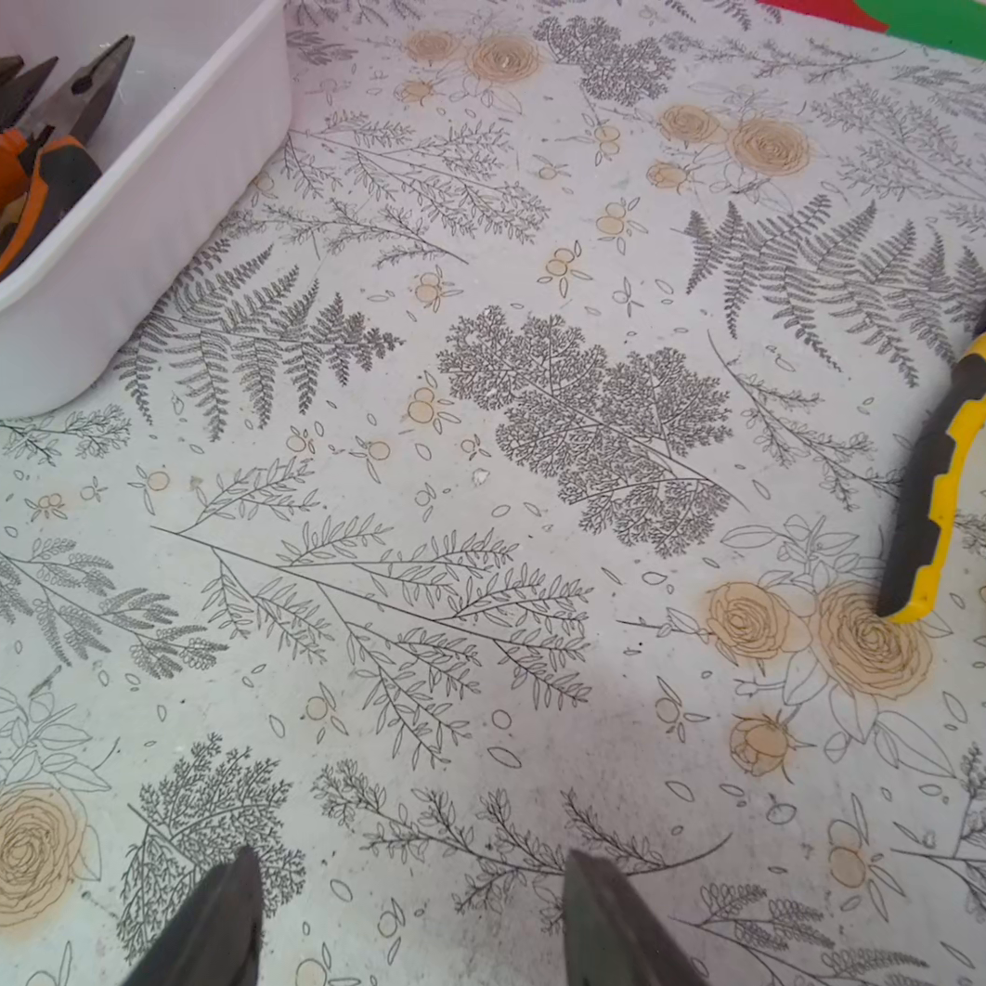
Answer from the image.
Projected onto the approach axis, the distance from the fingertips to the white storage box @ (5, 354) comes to 16 centimetres.
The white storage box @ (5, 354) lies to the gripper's left.
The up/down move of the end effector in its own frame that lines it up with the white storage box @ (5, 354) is 5 centimetres up.
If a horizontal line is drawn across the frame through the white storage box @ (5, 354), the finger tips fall below it.
